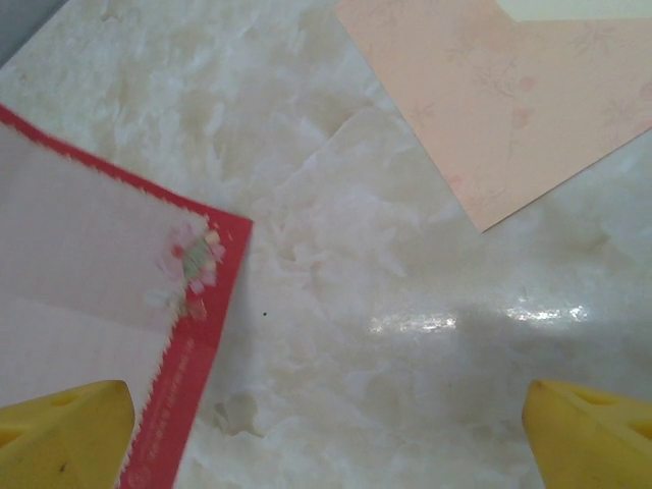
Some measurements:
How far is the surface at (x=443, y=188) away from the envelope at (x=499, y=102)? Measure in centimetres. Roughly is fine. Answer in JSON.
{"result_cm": 5}
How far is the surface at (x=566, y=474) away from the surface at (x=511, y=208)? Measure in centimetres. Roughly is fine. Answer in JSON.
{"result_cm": 12}
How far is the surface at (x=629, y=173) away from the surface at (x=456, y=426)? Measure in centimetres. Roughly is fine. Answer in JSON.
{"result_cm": 13}
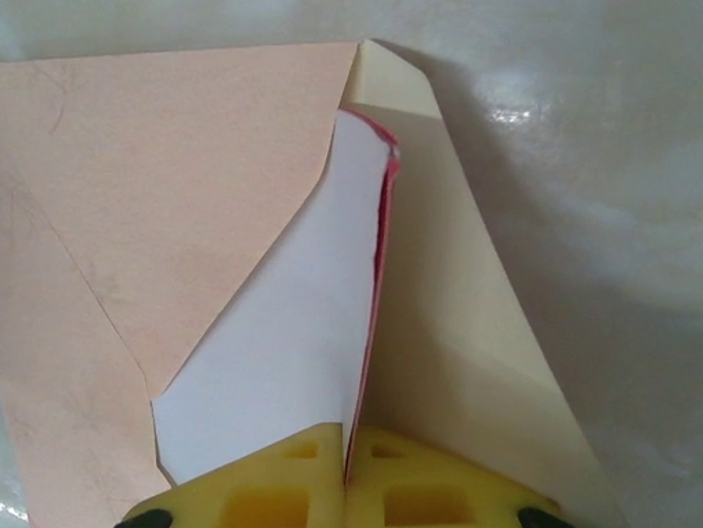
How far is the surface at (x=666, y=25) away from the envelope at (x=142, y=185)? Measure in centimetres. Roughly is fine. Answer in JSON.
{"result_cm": 9}
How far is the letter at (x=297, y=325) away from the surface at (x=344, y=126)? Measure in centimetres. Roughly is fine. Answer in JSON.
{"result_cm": 4}
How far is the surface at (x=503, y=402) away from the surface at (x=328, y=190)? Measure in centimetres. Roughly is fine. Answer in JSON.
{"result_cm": 4}
